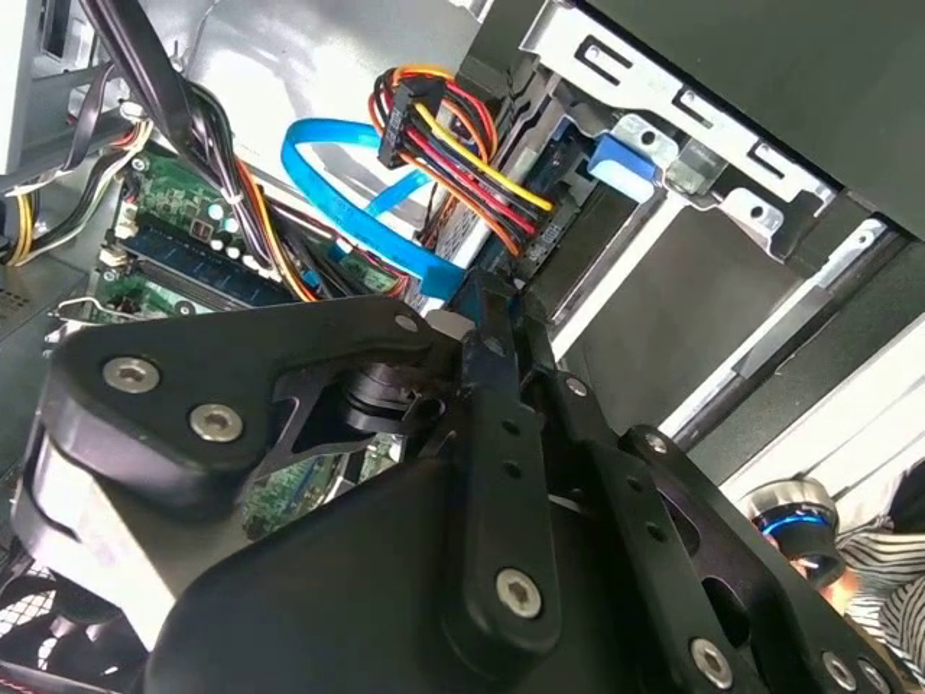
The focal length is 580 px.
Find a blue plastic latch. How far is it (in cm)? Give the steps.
Location: (627, 172)
Endpoints: (595, 151), (654, 189)
Size in pixels = √((654 - 595)² + (189 - 151)²) = 70 px
Physical size ≈ 1.7 cm
Distance from the camera = focal length · physical size / size in pixels = 580 · 1.7 / 70 = 14.1 cm
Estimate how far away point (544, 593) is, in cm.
6.5
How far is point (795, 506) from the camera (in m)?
0.401
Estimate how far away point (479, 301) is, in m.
0.136
